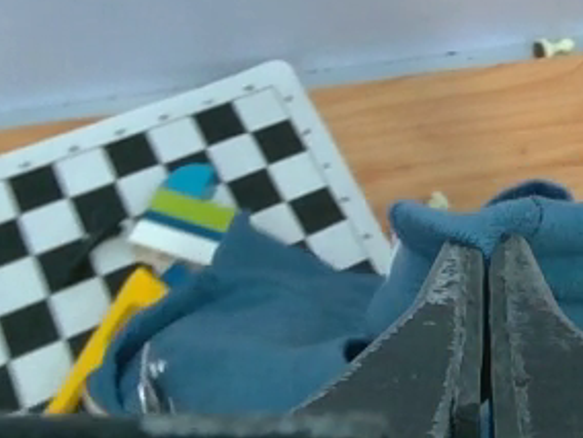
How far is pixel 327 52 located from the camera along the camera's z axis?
31.10 inches

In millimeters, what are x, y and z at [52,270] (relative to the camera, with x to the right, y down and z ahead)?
(-170, 36, 717)

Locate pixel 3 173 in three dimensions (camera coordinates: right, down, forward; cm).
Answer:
(-21.8, -3.8, 76.2)

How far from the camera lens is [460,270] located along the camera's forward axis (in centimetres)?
12.3

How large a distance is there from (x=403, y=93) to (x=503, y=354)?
712mm

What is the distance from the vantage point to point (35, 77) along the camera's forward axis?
0.769m

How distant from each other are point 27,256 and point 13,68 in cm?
15.0

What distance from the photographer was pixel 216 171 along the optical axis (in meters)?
0.753

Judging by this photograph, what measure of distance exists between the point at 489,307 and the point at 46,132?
71.2 cm

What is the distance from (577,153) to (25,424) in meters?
0.762

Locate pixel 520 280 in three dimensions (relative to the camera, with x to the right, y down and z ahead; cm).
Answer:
(3.0, 0.8, 11.6)

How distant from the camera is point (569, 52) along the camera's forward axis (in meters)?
0.805

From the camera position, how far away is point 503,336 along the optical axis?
0.098 metres

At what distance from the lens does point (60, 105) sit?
31.21 inches

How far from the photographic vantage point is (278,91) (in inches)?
31.08

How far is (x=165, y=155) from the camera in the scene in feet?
2.501
